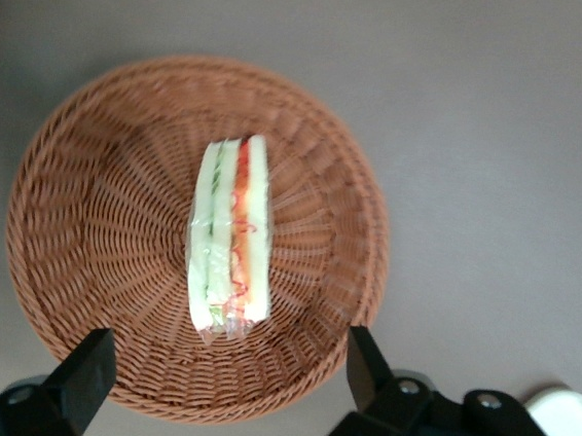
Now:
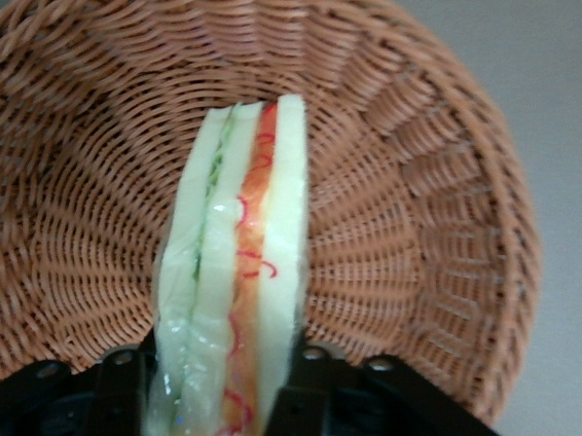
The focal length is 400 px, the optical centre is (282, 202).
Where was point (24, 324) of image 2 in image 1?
[86, 296]
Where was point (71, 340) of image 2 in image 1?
[118, 303]
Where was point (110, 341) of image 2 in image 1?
[143, 299]
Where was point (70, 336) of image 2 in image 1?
[116, 300]
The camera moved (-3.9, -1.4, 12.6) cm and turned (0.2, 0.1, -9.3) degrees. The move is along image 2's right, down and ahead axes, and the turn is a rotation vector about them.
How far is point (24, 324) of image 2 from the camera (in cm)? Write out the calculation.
In image 1: (86, 296)
Lens distortion: small
Corrected for the turn = (86, 296) rotated by (-0.2, -0.1, 9.3) degrees = (72, 265)
Disparity in y = 265 - 324 = -59 px
Pixels from centre = 265 - 202 = 63 px
Depth = (focal length · move down - pixels from centre · move ahead) / disparity = (400 · (-1.4) - 63 · 12.6) / (-59) = (-560 - 793.8) / (-59) = -1353.8 / (-59) = 22.9 cm
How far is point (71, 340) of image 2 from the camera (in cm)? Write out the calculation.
In image 1: (118, 303)
Lens distortion: small
Corrected for the turn = (118, 303) rotated by (-0.2, -0.1, 9.3) degrees = (103, 277)
Disparity in y = 277 - 340 = -63 px
Pixels from centre = 277 - 202 = 75 px
Depth = (focal length · move down - pixels from centre · move ahead) / disparity = (400 · (-1.4) - 75 · 12.6) / (-63) = (-560 - 945) / (-63) = -1505 / (-63) = 23.9 cm
